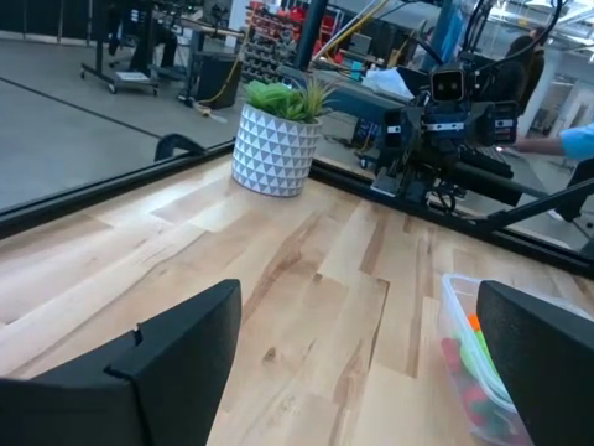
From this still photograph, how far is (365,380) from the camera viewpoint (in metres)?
0.325

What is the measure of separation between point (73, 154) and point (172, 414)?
9.546 ft

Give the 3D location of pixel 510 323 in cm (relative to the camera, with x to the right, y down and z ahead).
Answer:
(4.9, 2.3, 8.7)

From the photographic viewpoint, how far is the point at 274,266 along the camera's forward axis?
440mm

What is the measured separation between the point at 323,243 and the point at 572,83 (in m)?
4.232

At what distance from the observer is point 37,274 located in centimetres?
34.0

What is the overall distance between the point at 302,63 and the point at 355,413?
997 millimetres

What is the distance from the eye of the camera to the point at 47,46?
4.780m

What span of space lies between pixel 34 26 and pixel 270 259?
5.353 meters

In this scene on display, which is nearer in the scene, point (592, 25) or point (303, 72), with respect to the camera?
point (303, 72)

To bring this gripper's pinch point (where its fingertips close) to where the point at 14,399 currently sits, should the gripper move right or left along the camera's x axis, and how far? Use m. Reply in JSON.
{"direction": "left", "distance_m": 0.045}

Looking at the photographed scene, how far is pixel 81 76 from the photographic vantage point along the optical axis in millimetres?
4112

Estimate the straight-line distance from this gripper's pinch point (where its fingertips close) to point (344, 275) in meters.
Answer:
0.354

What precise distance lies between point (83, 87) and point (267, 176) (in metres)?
3.910

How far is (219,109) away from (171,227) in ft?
13.090

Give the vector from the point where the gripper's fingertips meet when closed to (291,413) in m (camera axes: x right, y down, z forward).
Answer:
(-0.021, 0.113, 0.171)

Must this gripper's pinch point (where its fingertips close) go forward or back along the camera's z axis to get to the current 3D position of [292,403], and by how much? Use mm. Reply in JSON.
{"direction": "forward", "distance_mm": 179}

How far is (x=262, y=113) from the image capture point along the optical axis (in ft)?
1.956

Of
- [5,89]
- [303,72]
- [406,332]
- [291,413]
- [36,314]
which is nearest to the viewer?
[291,413]

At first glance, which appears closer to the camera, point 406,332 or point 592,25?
point 406,332

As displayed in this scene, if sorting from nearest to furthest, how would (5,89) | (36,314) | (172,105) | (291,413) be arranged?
(291,413), (36,314), (5,89), (172,105)

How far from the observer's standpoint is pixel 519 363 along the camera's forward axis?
8.4 centimetres

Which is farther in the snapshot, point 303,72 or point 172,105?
point 172,105

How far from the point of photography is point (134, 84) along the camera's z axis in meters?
4.085

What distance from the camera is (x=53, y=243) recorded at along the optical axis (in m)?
0.381

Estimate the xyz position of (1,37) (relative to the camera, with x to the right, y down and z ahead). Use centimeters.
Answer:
(-316.8, -199.3, 453.2)

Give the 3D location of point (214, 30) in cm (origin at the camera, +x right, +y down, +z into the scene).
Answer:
(-81.0, -191.1, 404.6)
